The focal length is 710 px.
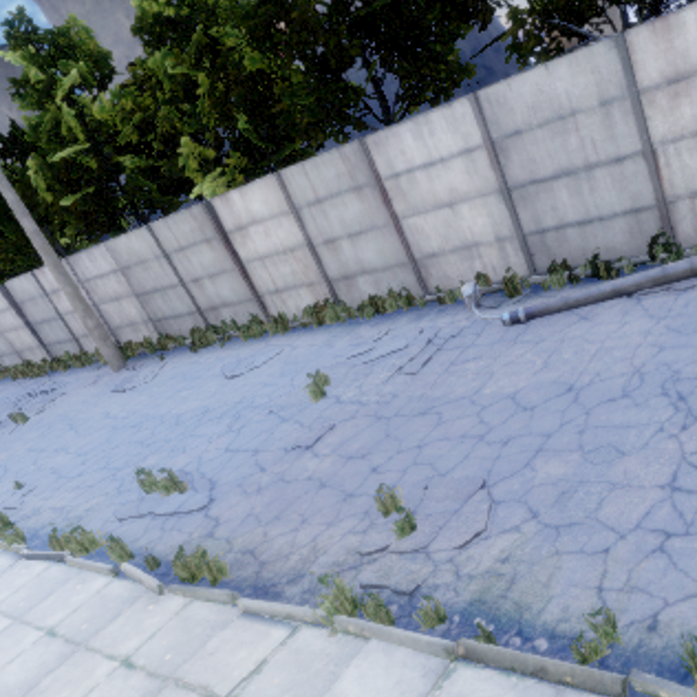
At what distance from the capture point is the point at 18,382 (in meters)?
31.8

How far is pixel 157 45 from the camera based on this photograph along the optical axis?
82.5 ft

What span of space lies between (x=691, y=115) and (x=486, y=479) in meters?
7.37

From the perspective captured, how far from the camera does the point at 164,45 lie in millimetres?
25256

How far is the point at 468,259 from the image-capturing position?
609 inches

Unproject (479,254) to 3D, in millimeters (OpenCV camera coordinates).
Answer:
(2895, -1974, 15229)

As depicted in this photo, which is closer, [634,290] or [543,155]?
[634,290]

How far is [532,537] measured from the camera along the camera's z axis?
6.47m

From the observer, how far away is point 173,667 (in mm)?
7266

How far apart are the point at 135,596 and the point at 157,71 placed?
59.8 ft

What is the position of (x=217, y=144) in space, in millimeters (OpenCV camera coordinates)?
(-4124, -6690, 25837)

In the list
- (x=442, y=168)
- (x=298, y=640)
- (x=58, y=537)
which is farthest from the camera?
(x=442, y=168)

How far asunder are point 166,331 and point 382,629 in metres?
20.6

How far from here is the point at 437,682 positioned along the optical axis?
5286 millimetres

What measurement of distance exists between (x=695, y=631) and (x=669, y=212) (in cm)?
927

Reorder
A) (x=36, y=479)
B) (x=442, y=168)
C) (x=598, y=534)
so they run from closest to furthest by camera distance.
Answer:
1. (x=598, y=534)
2. (x=442, y=168)
3. (x=36, y=479)

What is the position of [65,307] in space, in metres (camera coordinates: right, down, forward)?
(-10.35, -1.32, 29.37)

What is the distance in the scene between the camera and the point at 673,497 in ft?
19.8

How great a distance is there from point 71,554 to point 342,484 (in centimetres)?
448

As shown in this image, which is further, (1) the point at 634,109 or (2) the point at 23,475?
(2) the point at 23,475

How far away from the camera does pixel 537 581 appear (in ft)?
19.2

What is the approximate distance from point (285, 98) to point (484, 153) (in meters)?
7.21

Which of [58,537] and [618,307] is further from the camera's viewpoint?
[58,537]
